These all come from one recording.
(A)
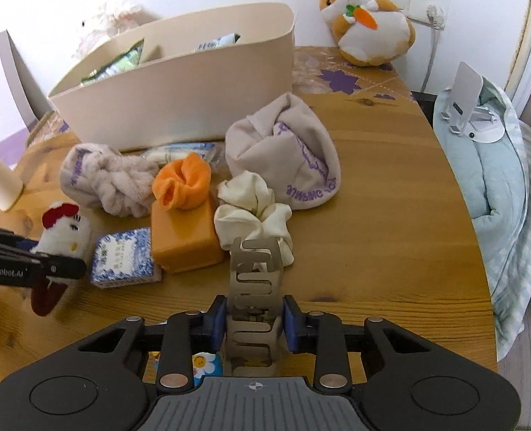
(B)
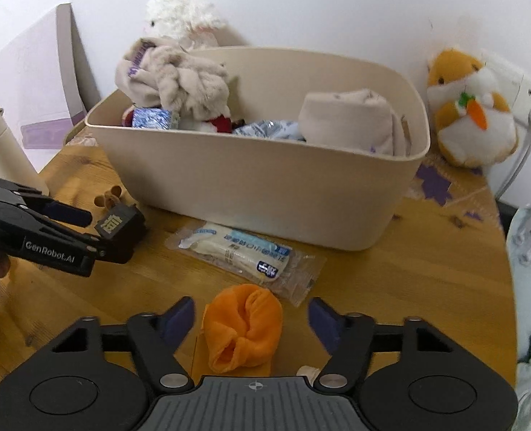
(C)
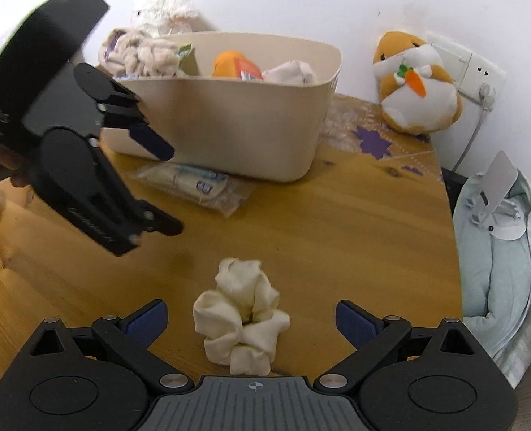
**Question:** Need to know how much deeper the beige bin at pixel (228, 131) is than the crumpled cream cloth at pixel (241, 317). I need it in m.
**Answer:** 0.068 m

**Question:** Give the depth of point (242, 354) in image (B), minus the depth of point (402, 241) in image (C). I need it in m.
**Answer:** -0.112 m

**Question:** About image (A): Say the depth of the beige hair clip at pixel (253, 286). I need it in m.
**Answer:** 0.120 m

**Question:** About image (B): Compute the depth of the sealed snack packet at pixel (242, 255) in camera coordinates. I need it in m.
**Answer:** 0.210 m

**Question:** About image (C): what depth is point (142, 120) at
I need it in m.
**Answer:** 0.189 m

